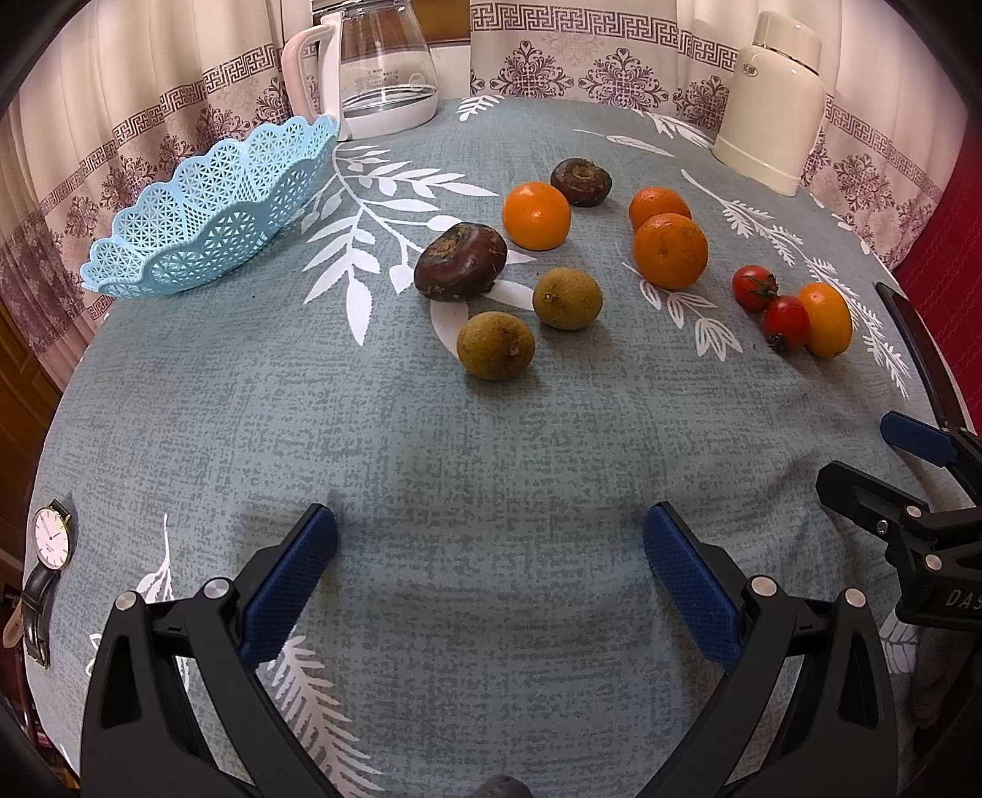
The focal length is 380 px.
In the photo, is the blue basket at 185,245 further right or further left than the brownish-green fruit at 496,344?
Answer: Left
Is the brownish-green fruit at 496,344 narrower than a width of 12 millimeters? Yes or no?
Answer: No
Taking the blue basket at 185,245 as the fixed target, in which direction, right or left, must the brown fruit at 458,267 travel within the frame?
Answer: Left
